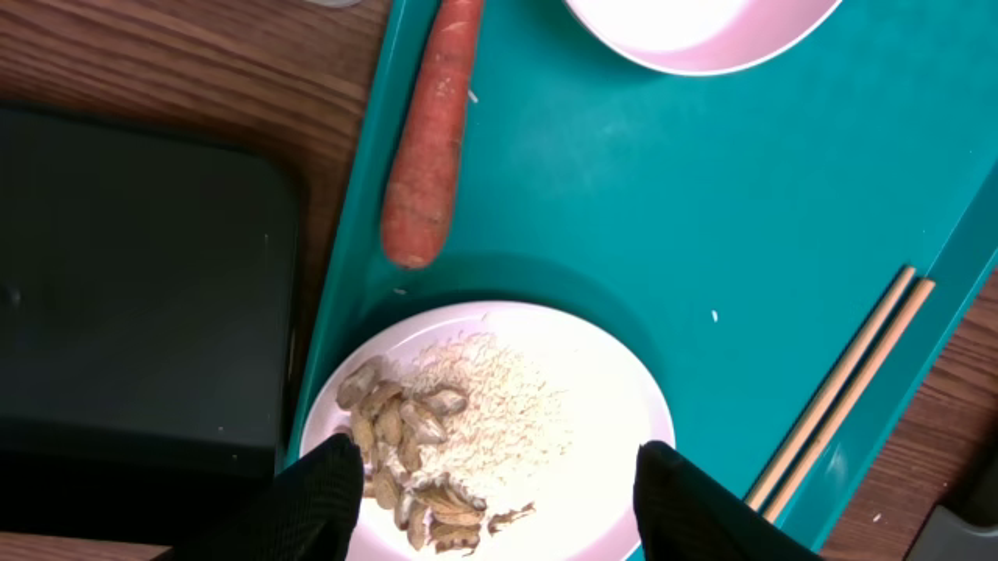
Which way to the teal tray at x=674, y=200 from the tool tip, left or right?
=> Right.
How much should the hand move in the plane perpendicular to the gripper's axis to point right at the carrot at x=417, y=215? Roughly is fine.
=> 33 millimeters left and 7 millimeters up.
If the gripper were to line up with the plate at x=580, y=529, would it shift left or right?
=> Right.
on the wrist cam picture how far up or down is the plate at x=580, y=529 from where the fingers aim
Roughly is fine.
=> 178 millimeters down.
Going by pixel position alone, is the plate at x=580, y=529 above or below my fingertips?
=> Below.
